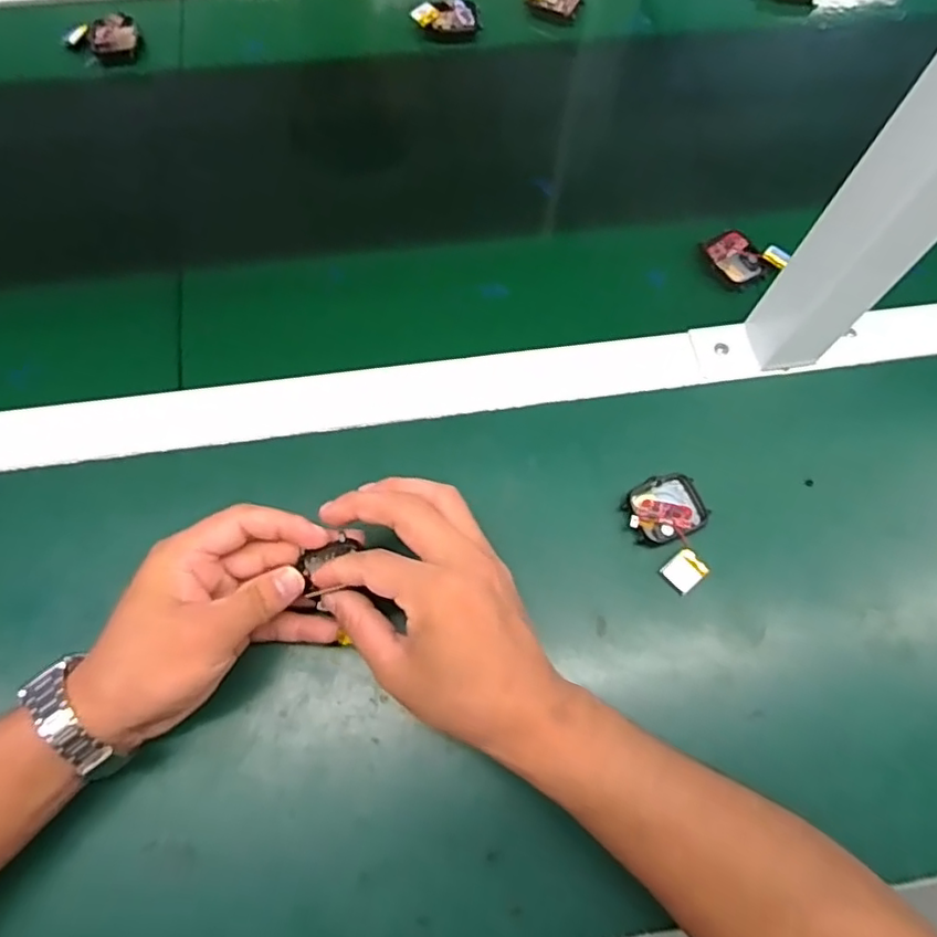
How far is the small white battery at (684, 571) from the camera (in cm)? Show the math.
Edges: (666, 581), (696, 554)
True size ≈ 2.4 cm
Size in the image = √((696 − 666)² + (581 − 554)²) = 40 px
Focal length ≈ 670 px
Distance = focal length × true size / size in the image = 670 × 2.4 / 40 = 40.2 cm
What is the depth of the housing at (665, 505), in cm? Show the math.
Edges: (629, 529), (697, 492)
True size ≈ 4.8 cm
Size in the image = √((697 − 629)² + (529 − 492)²) = 77 px
Distance = focal length × true size / size in the image = 670 × 4.8 / 77 = 41.8 cm
